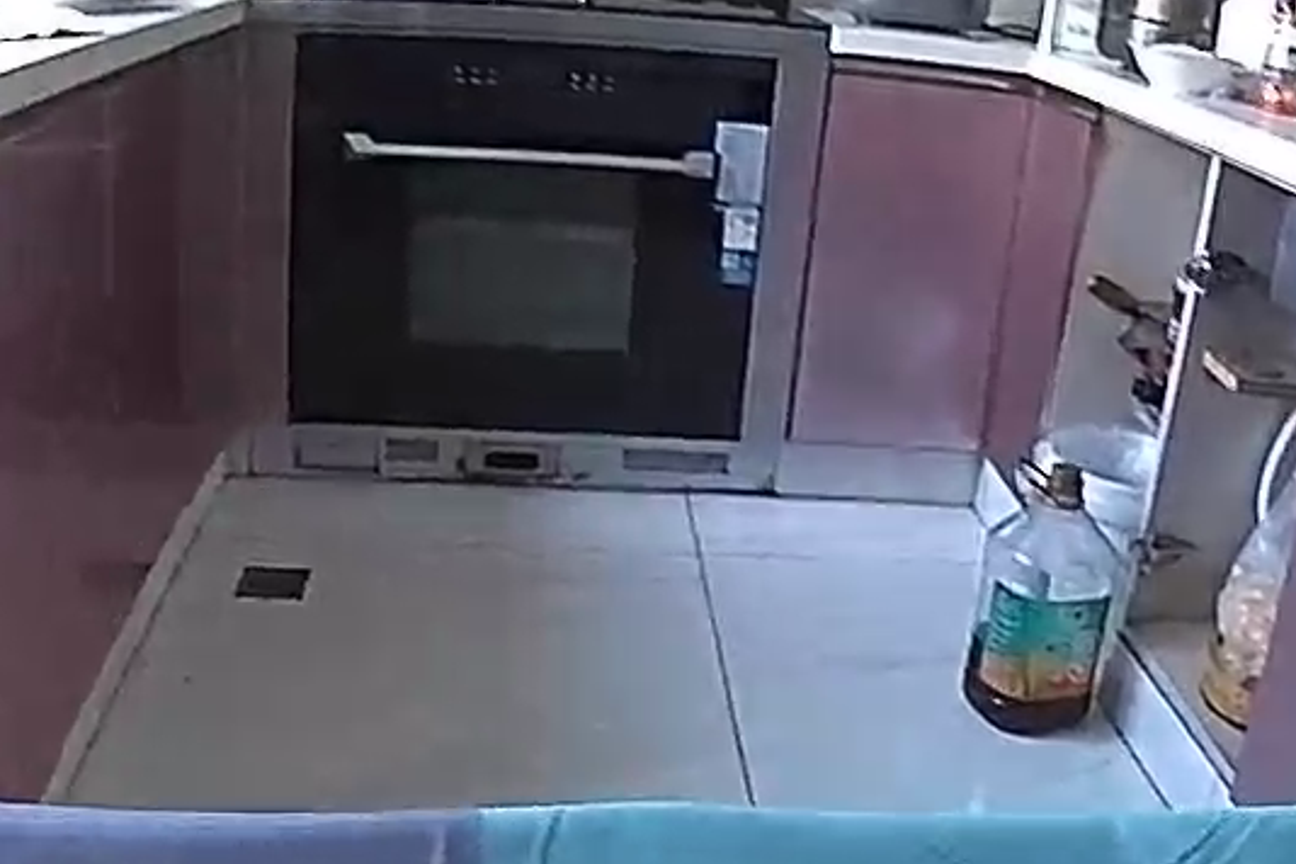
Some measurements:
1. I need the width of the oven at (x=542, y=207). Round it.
0.8 metres
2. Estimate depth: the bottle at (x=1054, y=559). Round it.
1.8 metres
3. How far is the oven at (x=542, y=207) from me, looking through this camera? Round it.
2.3 metres
